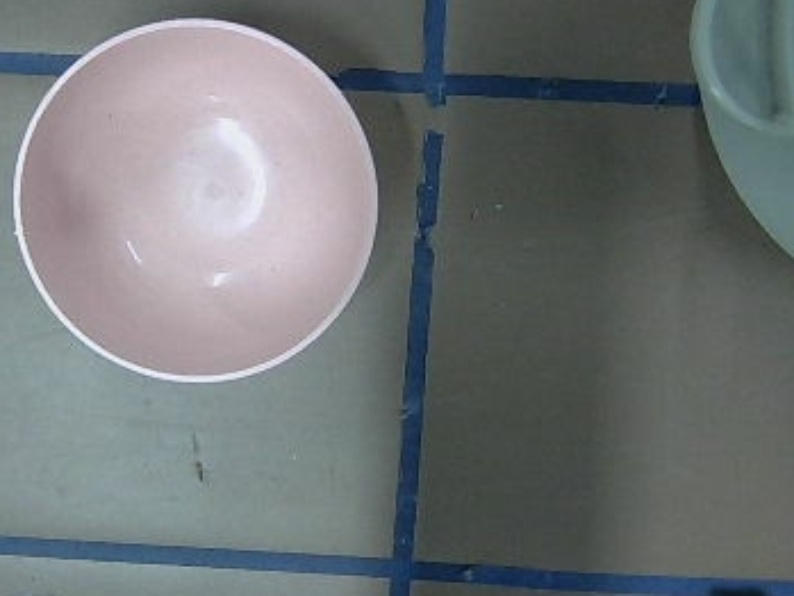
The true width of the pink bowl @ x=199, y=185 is 0.146 m.
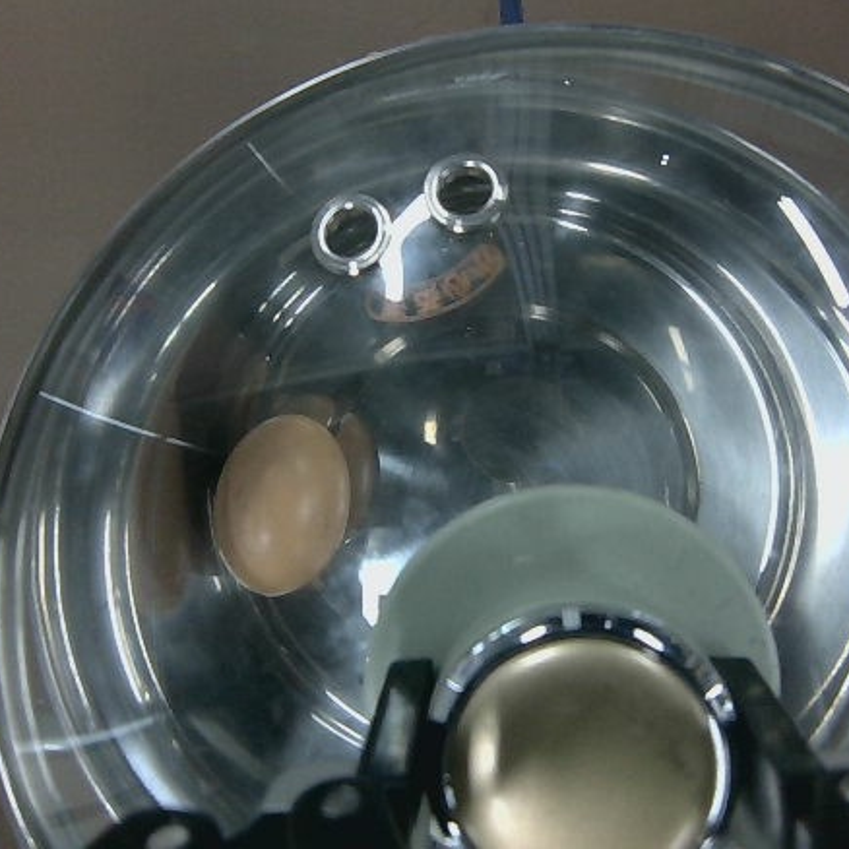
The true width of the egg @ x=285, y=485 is 0.041 m.
